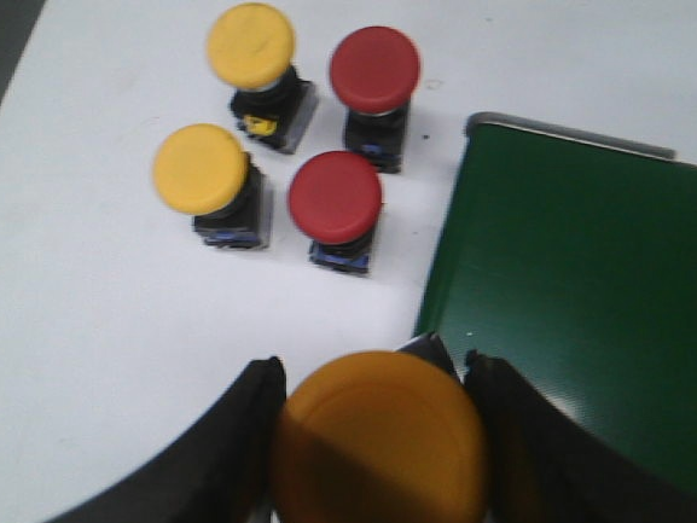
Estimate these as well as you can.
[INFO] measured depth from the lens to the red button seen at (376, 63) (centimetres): 24.6
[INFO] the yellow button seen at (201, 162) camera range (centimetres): 24.1
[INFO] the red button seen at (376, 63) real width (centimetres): 3.6
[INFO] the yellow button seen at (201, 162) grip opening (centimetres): 3.7
